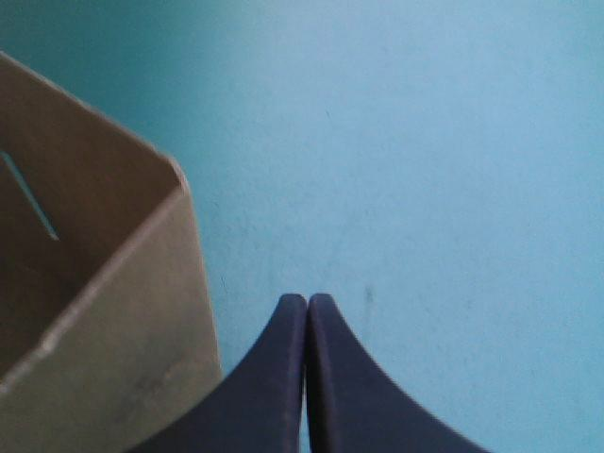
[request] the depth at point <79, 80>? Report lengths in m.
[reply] 0.367 metres
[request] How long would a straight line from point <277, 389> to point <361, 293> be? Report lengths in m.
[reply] 0.241 metres
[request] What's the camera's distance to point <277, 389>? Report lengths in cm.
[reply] 7.6 centimetres
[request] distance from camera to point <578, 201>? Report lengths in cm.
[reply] 36.2 centimetres
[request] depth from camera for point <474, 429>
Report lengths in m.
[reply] 0.279 metres
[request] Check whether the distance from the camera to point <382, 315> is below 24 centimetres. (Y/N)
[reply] N
